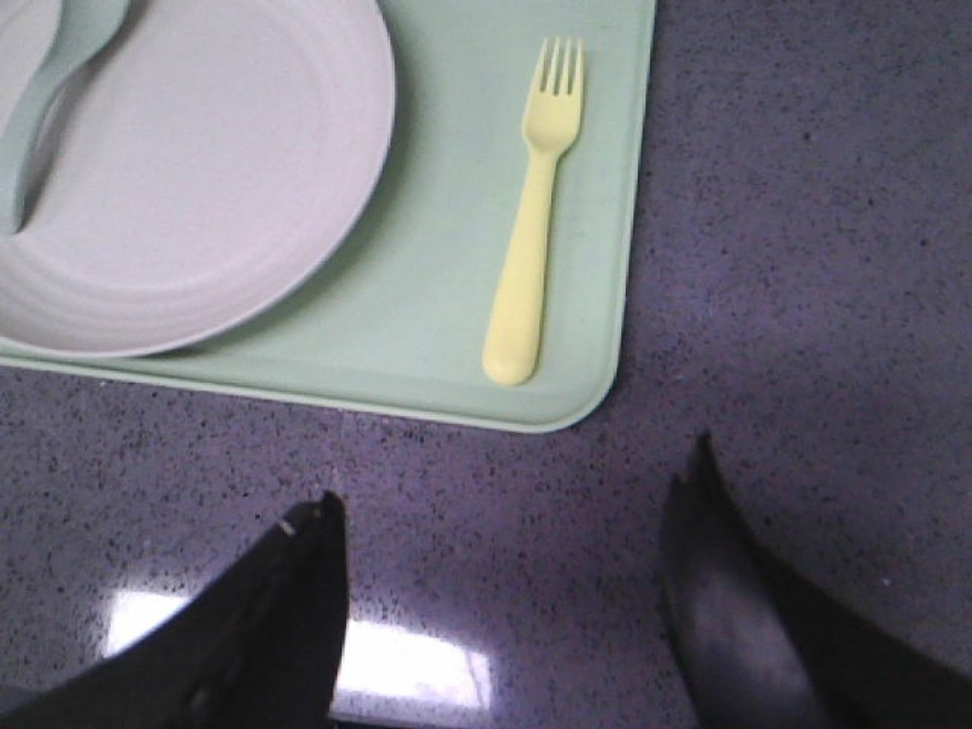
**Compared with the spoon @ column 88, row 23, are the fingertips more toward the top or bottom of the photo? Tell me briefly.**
The fingertips are closer to the bottom edge than the spoon @ column 88, row 23.

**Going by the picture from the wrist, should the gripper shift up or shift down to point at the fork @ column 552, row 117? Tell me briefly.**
Nudge it up.

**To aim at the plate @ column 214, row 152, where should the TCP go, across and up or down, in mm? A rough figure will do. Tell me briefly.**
Move the gripper 125 mm left and 34 mm up.

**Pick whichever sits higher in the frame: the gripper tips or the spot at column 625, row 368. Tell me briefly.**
In the frame, the spot at column 625, row 368 appears higher than the gripper tips.

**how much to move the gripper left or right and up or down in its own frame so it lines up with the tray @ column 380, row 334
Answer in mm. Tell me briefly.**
Shift 48 mm left and 36 mm down.

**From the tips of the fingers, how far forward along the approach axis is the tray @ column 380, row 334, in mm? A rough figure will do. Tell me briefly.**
201 mm forward.

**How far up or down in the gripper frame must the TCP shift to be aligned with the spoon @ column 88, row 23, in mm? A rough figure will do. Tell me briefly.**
About 88 mm up.

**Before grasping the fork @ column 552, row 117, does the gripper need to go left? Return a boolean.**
false

